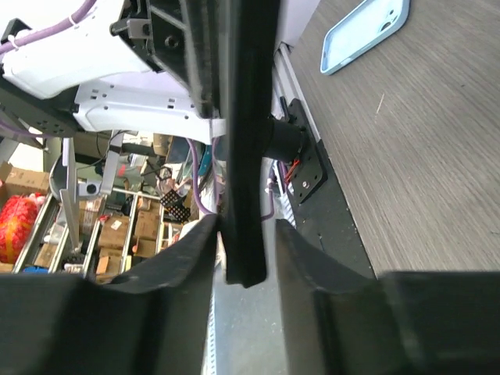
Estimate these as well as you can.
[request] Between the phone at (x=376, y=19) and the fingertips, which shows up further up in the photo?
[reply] The phone at (x=376, y=19).
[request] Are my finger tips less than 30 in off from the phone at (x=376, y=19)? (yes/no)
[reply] Yes.
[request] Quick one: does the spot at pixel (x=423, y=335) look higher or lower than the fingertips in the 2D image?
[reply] Lower.
